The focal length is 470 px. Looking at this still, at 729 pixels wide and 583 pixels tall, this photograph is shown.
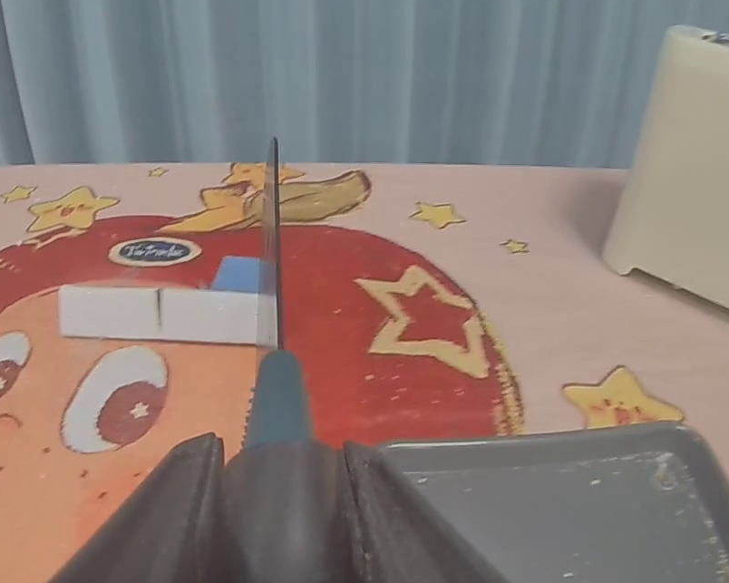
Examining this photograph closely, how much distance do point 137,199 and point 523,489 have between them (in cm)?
35.2

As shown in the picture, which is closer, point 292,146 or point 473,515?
point 473,515

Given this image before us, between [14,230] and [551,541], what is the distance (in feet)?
1.340

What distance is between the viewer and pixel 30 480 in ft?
0.553

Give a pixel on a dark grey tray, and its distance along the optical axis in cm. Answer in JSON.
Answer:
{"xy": [577, 549], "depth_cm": 16.6}

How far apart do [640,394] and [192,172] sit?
1.290ft

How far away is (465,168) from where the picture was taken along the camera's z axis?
0.446 metres

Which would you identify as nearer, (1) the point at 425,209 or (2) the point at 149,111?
(1) the point at 425,209

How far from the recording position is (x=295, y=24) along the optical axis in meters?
0.762

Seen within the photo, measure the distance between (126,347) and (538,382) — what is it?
21.5 centimetres

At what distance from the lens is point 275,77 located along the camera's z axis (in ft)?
2.707

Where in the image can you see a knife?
[272,273]

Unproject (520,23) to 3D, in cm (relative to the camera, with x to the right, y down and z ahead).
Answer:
(30.4, -47.9, 77.3)

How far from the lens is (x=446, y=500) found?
180 millimetres

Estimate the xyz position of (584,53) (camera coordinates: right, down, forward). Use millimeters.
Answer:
(445, -440, 817)

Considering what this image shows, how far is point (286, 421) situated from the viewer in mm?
90

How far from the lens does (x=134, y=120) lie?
858mm

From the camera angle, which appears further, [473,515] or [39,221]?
[39,221]

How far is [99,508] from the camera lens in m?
0.167
